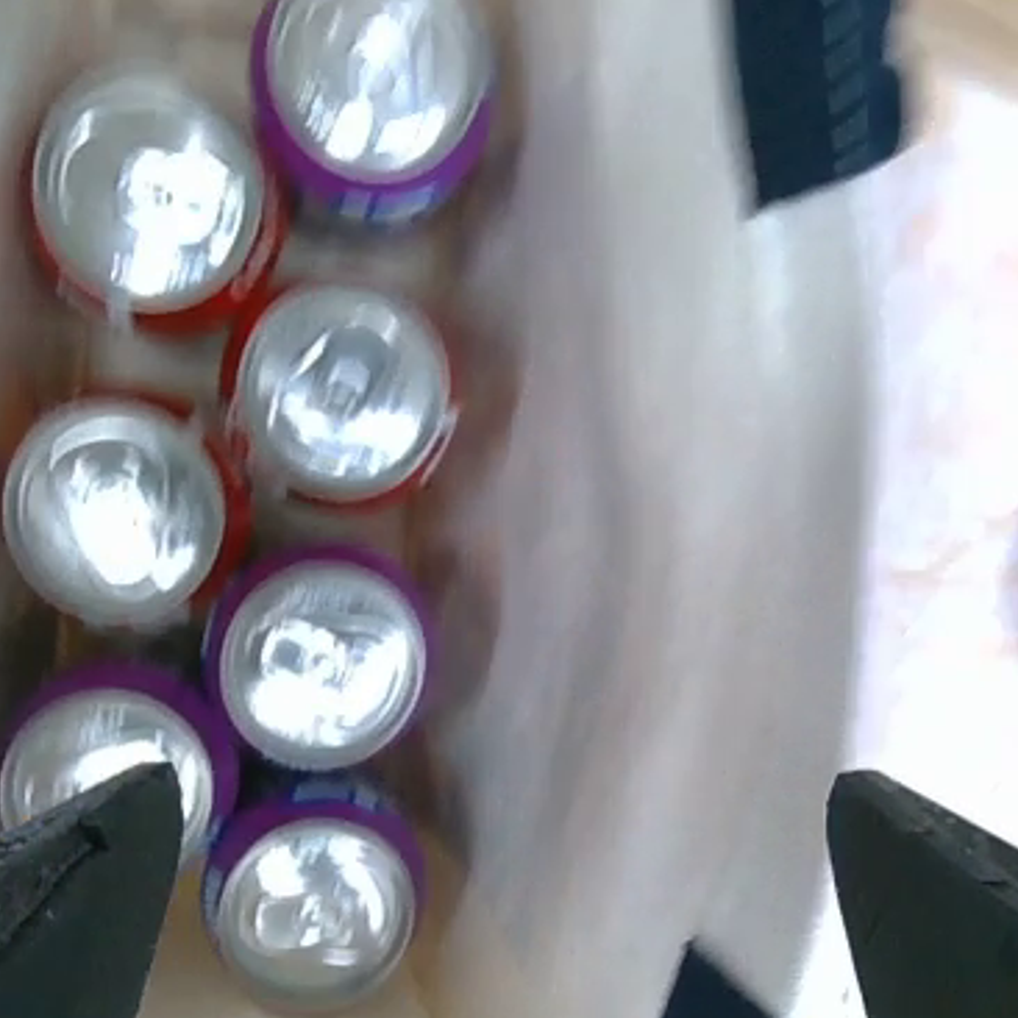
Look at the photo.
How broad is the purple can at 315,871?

about 62mm

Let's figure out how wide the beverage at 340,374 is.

about 57mm

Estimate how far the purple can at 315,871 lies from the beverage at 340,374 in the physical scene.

about 135mm

